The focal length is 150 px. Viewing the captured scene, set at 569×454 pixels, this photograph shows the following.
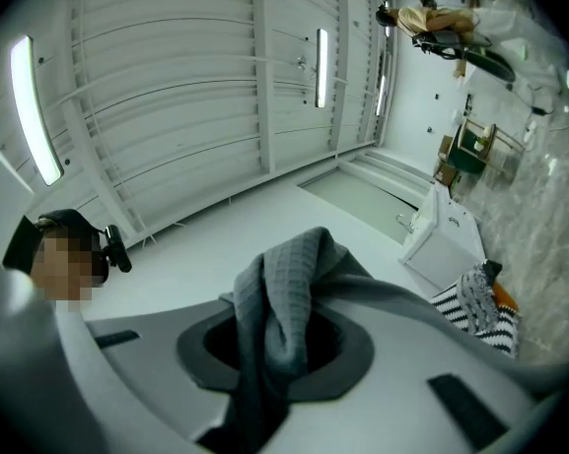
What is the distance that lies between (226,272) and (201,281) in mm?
175

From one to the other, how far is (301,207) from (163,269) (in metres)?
1.351

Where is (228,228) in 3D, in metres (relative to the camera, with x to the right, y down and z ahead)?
(-0.489, 0.020, 1.239)

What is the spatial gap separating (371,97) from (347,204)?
248.2 cm

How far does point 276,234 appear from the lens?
122.8 cm

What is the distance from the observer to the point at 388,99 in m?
2.365

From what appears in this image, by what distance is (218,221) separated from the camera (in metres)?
1.304

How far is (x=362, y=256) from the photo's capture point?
1111mm

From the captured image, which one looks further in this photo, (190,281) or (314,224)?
(314,224)

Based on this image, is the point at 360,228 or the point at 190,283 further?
the point at 360,228

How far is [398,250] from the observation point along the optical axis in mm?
1158

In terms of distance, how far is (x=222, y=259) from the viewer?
1.015 metres

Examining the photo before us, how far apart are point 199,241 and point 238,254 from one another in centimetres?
36.7

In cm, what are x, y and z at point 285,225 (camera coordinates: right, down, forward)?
(0.9, -1.7, 132.0)

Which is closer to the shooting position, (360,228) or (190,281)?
(190,281)

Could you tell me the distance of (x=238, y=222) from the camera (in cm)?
131.3

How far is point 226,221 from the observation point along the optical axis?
131.0 cm

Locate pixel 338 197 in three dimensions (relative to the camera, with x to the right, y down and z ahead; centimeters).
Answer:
(79.9, -42.9, 208.6)

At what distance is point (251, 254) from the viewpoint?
3.516 feet

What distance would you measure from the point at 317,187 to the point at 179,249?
6.529 feet

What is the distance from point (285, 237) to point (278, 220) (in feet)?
0.729
